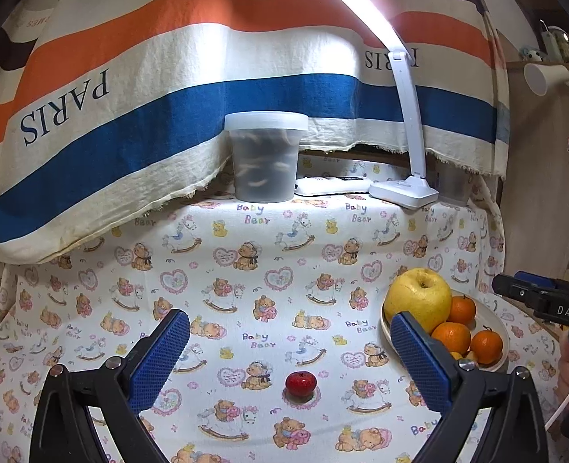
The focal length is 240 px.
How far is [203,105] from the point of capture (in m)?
0.218

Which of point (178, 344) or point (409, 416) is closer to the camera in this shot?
point (178, 344)

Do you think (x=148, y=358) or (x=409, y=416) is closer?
(x=148, y=358)

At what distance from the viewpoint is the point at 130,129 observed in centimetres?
18.7

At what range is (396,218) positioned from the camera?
308 mm

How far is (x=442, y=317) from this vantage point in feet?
0.716

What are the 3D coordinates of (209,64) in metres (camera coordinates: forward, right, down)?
(0.204, -0.081, -0.182)

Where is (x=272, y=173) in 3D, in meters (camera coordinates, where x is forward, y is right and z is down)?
(0.273, -0.014, -0.068)

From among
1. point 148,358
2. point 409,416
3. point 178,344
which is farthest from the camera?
point 409,416

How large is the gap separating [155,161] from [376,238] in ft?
0.924

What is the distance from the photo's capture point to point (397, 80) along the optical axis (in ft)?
0.851

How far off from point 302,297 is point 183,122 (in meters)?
0.251

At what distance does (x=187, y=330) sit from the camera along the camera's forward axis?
0.102 m

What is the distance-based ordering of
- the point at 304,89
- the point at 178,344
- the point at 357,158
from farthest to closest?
1. the point at 357,158
2. the point at 304,89
3. the point at 178,344

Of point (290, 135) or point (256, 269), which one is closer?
point (290, 135)

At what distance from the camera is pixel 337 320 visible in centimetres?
29.4

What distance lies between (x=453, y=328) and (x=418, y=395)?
81mm

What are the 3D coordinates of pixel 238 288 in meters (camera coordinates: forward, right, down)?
(0.287, -0.057, 0.070)

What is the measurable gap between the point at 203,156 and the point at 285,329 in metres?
0.224

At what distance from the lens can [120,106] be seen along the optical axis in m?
0.175

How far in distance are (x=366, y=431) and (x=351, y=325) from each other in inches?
5.99

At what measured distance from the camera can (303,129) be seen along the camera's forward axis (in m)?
0.258

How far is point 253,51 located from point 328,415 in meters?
0.435
